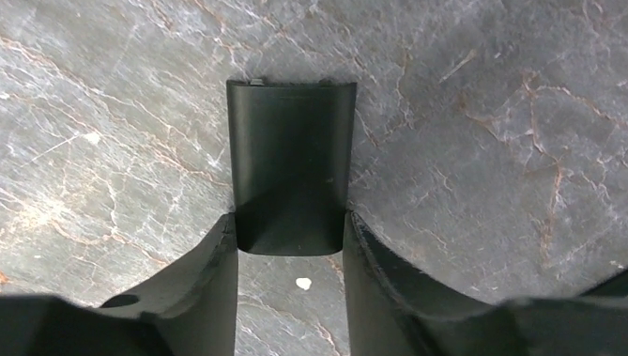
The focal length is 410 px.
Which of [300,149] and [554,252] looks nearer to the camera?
[300,149]

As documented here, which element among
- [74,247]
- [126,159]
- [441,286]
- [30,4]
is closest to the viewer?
[441,286]

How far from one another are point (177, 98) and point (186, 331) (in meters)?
0.08

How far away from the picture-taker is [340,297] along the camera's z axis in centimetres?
17.5

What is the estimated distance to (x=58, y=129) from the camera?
0.13 metres

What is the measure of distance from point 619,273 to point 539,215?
0.05 metres

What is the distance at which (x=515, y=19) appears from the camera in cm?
11.5

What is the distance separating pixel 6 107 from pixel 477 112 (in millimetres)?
151

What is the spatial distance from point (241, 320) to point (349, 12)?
0.14 m

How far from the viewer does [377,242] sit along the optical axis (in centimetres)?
11.0

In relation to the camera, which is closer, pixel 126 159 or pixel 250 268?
pixel 126 159

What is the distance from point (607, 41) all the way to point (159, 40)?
0.426 feet

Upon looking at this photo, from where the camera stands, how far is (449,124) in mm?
132

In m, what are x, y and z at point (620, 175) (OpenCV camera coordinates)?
(0.106, -0.001, 0.144)

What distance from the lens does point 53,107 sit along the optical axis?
126 millimetres

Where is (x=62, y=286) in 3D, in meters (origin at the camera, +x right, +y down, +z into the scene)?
(-0.109, 0.047, 0.170)

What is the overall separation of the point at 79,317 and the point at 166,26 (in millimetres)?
96

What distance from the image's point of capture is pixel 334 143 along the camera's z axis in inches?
4.97

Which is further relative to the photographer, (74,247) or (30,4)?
(74,247)

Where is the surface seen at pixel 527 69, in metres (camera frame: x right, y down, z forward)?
(0.064, -0.032, 0.123)

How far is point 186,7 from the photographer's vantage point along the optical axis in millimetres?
111

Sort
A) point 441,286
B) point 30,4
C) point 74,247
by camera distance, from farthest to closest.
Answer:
point 74,247, point 30,4, point 441,286

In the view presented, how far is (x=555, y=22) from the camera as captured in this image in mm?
116
